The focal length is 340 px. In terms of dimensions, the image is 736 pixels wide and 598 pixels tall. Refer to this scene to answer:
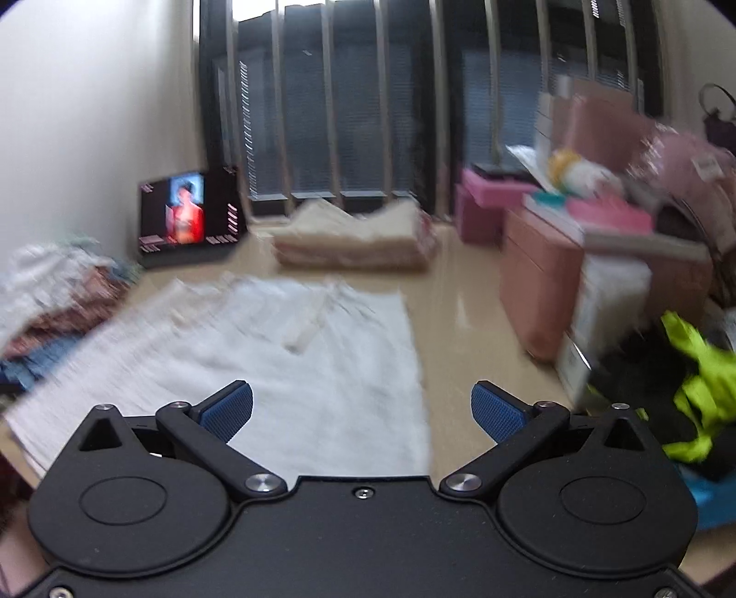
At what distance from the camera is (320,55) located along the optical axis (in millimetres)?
674

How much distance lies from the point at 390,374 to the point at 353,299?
161mm

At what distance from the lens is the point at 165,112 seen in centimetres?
77.1

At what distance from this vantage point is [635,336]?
0.742ft

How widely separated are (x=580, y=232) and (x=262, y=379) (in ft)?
1.079

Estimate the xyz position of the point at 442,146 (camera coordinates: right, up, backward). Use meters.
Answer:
(0.187, 0.358, -0.733)

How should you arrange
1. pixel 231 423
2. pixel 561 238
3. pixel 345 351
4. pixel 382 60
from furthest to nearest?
pixel 382 60 → pixel 345 351 → pixel 561 238 → pixel 231 423

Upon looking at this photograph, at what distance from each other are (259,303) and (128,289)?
0.981ft

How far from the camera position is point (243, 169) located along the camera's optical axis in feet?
2.828

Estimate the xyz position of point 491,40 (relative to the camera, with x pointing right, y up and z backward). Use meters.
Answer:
(0.291, 0.586, -0.571)

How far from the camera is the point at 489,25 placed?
0.551 m

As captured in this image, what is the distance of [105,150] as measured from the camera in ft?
1.953

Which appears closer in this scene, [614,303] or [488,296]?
[614,303]

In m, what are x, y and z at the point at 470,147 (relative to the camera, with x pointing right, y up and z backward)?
(0.273, 0.384, -0.776)

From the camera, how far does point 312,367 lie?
33.6 centimetres

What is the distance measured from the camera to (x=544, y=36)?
1.745ft

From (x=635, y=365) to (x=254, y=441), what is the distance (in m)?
0.317

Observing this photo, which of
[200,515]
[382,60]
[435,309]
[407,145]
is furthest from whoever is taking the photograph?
[407,145]

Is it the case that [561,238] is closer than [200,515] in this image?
No

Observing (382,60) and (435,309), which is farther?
(382,60)

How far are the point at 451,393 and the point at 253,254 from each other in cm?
50.3

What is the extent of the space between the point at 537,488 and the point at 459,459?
20.7cm

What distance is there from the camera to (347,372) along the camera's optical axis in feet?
1.058
